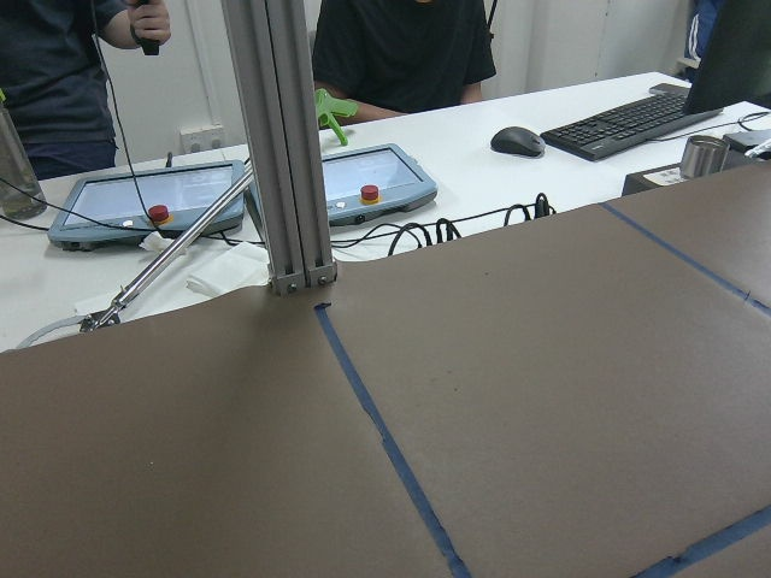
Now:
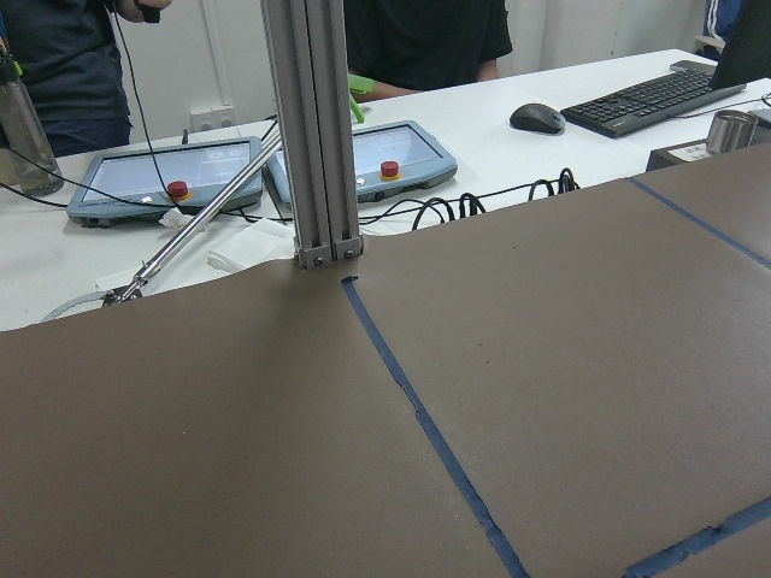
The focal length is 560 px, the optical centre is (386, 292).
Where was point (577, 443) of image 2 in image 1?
[541, 472]
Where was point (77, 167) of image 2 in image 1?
[60, 191]
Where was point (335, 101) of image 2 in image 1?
[304, 132]
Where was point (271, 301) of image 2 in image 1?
[244, 328]
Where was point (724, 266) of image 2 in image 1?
[692, 292]
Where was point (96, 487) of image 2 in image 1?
[60, 519]
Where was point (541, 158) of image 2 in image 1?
[521, 181]
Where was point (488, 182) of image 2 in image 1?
[468, 205]
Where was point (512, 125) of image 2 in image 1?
[493, 148]
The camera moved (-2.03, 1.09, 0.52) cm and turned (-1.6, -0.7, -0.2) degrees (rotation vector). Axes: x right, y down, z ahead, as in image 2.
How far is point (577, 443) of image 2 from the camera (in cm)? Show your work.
In image 1: (541, 472)
Lens distortion: small
Corrected for the turn = (541, 472) rotated by (1.6, 0.7, 0.2) degrees = (546, 456)
Parallax in x = 546 - 577 = -31 px
Pixels from centre = 546 - 386 = 160 px
Depth = (focal length * move right - pixels from centre * move ahead) / parallax = (560 * (-2.03) - 160 * 0.52) / (-31) = (-1136.8 - 83.2) / (-31) = -1220 / (-31) = 39.4 cm
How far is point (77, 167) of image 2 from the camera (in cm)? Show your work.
In image 1: (60, 191)
Lens distortion: small
Corrected for the turn = (60, 191) rotated by (1.6, 0.7, 0.2) degrees = (68, 174)
Parallax in x = 68 - 77 = -9 px, too small to triangulate
Depth ≈ 100.9 cm
